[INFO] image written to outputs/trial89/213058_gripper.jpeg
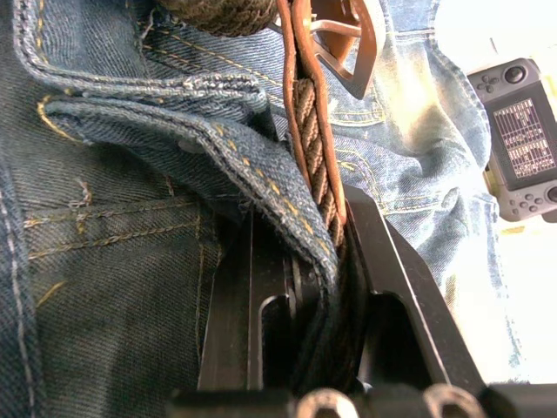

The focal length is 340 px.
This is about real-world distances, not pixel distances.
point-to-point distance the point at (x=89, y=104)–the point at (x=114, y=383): 6.0cm
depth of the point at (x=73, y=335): 7.3cm
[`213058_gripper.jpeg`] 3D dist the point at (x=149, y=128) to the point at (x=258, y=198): 2.7cm
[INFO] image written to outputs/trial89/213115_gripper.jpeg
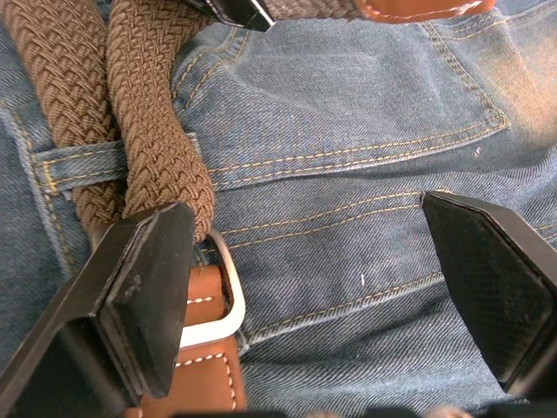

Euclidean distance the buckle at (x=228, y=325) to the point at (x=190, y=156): 5.4cm
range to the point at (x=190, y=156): 11.1cm
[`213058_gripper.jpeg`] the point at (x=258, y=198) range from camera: 6.3cm
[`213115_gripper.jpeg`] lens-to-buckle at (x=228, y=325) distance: 10.1cm
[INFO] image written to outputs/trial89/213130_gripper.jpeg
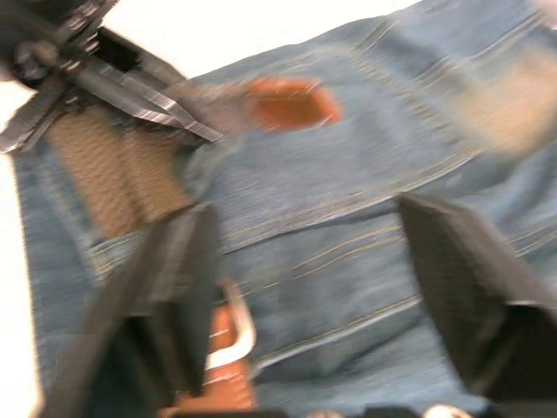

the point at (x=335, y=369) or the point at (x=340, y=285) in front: the point at (x=335, y=369)
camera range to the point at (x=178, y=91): 17.7cm
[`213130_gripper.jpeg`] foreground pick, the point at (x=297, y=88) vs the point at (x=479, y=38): the point at (x=297, y=88)
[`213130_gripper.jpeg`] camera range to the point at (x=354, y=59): 33.2cm
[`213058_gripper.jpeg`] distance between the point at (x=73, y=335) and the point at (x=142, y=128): 4.7cm
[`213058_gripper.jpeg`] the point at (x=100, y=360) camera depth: 7.5cm
